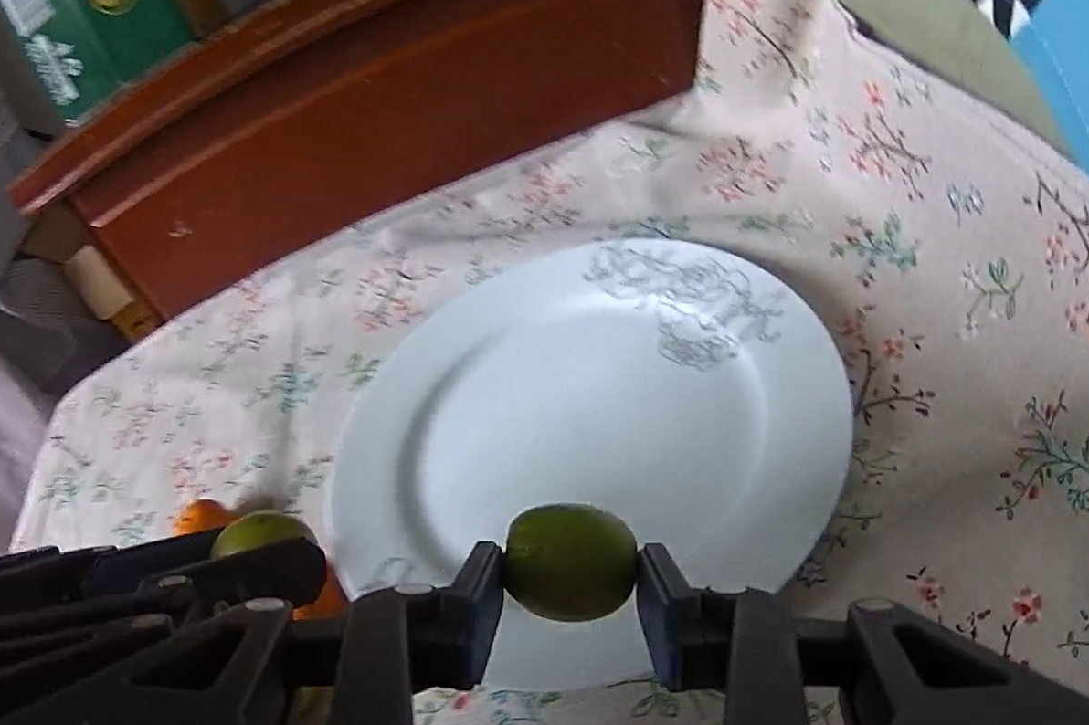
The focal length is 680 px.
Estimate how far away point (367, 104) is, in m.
0.350
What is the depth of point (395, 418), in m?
0.289
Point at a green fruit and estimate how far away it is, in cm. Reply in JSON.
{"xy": [567, 558], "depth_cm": 13.6}
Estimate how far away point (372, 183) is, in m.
0.390
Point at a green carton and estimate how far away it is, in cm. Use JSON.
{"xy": [111, 5], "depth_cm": 25.9}
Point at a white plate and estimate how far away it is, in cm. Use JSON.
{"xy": [664, 384], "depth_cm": 26.3}
